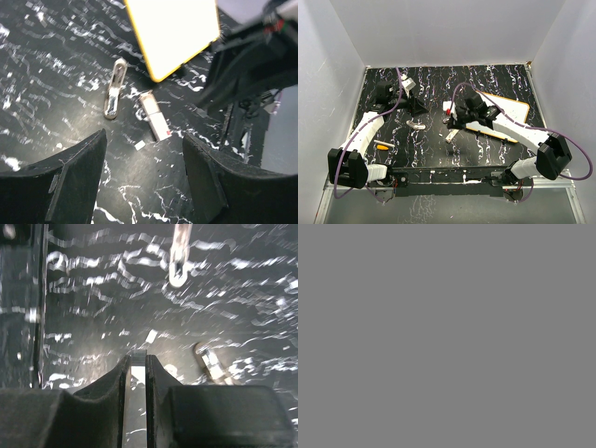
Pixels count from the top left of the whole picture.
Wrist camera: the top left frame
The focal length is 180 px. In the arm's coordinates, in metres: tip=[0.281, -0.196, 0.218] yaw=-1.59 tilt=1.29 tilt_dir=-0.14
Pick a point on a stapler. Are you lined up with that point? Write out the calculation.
Stapler: pixel (115, 89)
Where the gripper would land if lowered vertically: (100, 164)
Offset right in the picture ≈ 0.011 m
Offset up in the picture ≈ 0.141 m
Picture right, in the arm's axes = (cos(yaw), sin(yaw)) = (cos(-1.59), sin(-1.59)) = (-0.019, -1.000)
Picture up, in the arm's axes = (-sin(yaw), cos(yaw)) = (1.000, -0.019)
Move = offset right × picture right + offset up × picture up = 0.011 × (-0.019, -1.000) + 0.141 × (1.000, -0.019) = (0.141, -0.014) m
Target = tip + move = (0.281, -0.196) + (0.141, -0.014) = (0.422, -0.210) m
Length of the move = √(0.141² + (-0.014)²) = 0.142 m
Lined up (within 0.02 m)? 0.142 ≥ 0.02, so no
